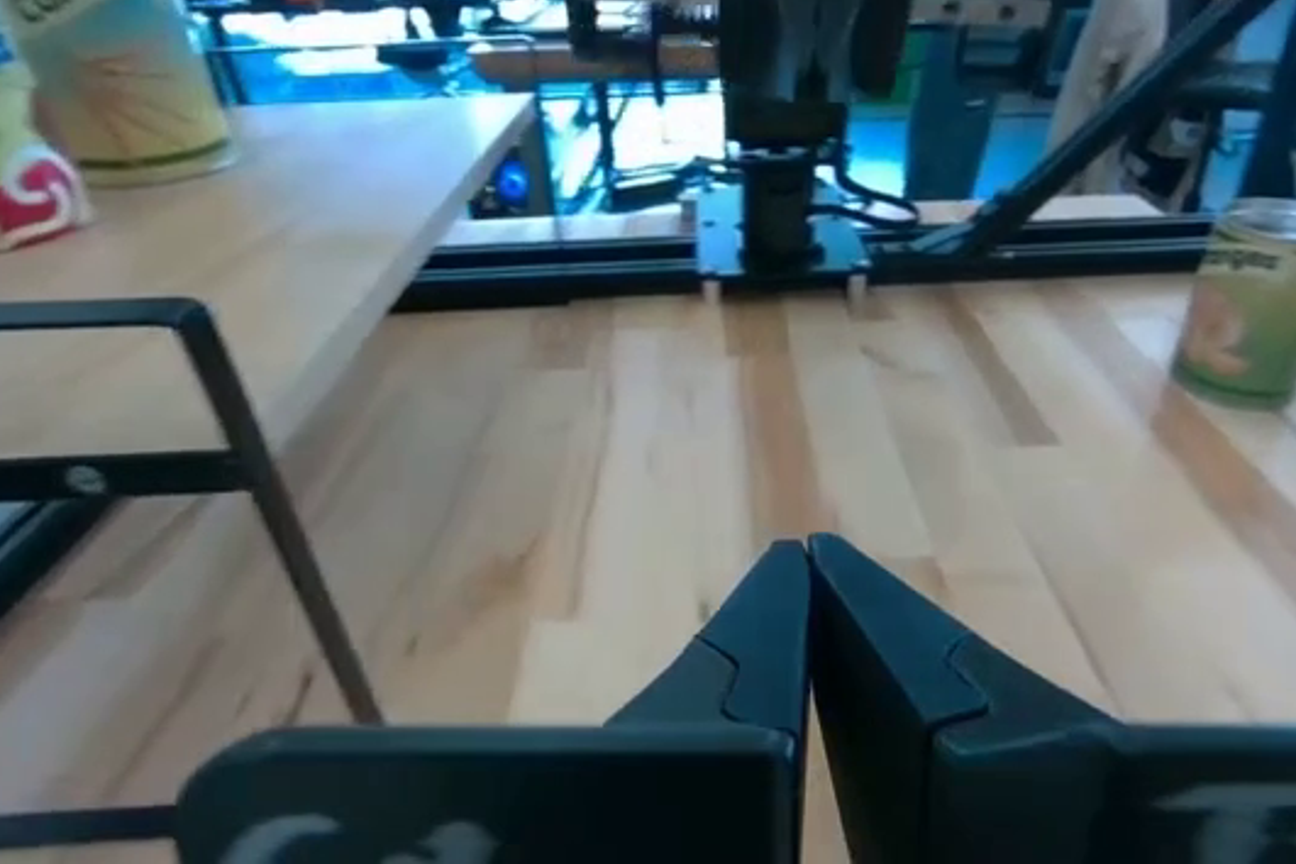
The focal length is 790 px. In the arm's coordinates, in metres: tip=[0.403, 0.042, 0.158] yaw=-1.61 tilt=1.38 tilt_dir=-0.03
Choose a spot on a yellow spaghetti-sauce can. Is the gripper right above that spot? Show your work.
Yellow spaghetti-sauce can: at (130, 108)
Spot straight below the gripper: below the image
Offset right in the image ≈ -0.267 m
Offset up in the image ≈ 0.272 m
Image right, in the arm's axes = (cos(yaw), sin(yaw)) = (cos(-1.61), sin(-1.61)) = (-0.039, -0.999)
Image up, in the arm's axes = (-sin(yaw), cos(yaw)) = (0.999, -0.039)
Move = offset right × image right + offset up × image up = -0.267 × (-0.039, -0.999) + 0.272 × (0.999, -0.039) = (0.282, 0.256) m
New position = tip + move = (0.403, 0.042) + (0.282, 0.256) = (0.685, 0.298) m
Length of the move = √(0.282² + 0.256²) = 0.381 m
Lined up (within 0.02 m)? 0.381 ≥ 0.02, so no
